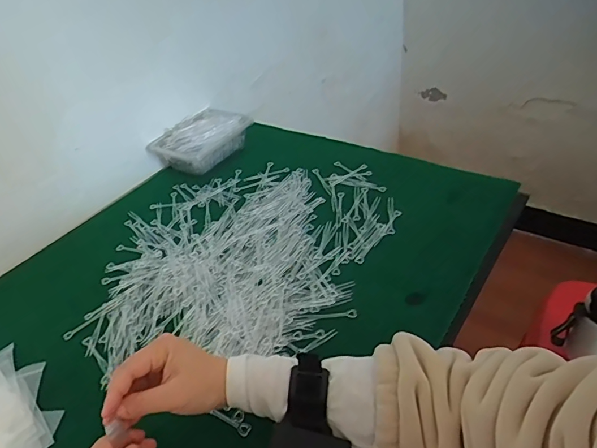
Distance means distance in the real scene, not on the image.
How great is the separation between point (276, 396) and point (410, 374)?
0.392 feet

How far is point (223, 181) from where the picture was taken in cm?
79.0

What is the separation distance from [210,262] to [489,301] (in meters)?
1.18

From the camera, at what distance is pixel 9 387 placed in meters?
0.49

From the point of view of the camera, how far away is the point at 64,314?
58.3 cm

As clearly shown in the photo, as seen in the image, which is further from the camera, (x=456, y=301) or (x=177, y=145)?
(x=177, y=145)

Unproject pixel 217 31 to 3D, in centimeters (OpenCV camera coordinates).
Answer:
(-18.5, -44.2, 101.7)

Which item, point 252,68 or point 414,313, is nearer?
point 414,313

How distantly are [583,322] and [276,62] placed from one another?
33.88 inches

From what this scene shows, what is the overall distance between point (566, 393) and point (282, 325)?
0.994 ft

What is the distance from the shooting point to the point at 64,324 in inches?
22.47

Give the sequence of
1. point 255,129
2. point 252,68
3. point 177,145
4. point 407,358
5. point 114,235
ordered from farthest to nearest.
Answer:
1. point 252,68
2. point 255,129
3. point 177,145
4. point 114,235
5. point 407,358

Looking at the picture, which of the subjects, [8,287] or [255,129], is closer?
[8,287]

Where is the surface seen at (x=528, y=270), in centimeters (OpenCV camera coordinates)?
(75.2, 15.3, 144.6)

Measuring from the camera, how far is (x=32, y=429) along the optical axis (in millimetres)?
459

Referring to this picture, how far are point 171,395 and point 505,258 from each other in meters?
1.34

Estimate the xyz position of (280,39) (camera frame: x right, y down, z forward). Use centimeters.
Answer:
(-4.3, -44.4, 106.7)

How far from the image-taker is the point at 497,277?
58.07 inches

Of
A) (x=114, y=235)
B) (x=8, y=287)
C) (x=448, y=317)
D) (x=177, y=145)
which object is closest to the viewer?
(x=448, y=317)

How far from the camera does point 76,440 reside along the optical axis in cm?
44.8

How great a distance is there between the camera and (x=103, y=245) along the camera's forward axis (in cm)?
69.3

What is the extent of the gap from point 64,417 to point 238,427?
7.54 inches

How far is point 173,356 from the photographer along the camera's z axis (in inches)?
15.60
